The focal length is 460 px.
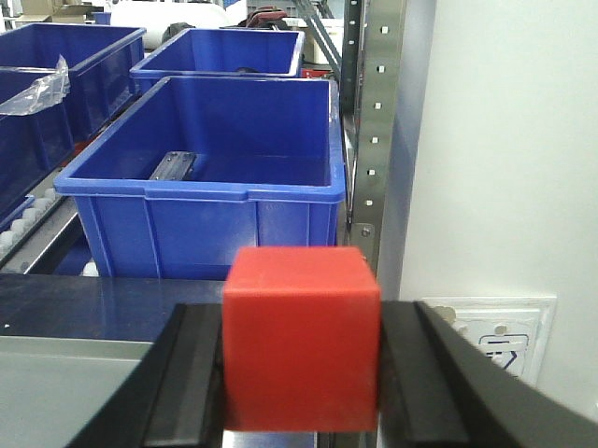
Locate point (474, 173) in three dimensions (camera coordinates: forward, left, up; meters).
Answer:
(0.734, -0.276, 0.057)

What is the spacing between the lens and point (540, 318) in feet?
2.688

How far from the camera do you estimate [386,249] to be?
0.890 meters

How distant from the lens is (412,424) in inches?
2.92

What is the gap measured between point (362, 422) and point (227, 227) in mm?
471

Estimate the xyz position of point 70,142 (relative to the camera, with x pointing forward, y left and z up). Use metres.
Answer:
(0.954, 0.468, 0.138)

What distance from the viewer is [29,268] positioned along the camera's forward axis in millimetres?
634

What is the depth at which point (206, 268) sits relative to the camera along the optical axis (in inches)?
23.70

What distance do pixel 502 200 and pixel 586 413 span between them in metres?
0.497

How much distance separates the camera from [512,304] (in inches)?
31.91

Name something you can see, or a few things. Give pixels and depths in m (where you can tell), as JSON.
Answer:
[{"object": "white wall", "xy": [505, 140], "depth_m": 0.710}, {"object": "bright red block", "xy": [301, 337], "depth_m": 0.098}, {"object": "steel tabletop", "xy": [113, 302]}, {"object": "perforated grey post", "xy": [374, 122], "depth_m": 0.639}]

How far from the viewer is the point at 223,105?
935 millimetres

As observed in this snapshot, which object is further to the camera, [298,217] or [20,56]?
[20,56]

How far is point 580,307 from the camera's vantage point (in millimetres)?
812

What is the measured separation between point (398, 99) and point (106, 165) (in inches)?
19.44

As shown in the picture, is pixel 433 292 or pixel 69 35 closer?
pixel 433 292

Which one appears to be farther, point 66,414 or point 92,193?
point 92,193

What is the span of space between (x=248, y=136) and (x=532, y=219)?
549 mm
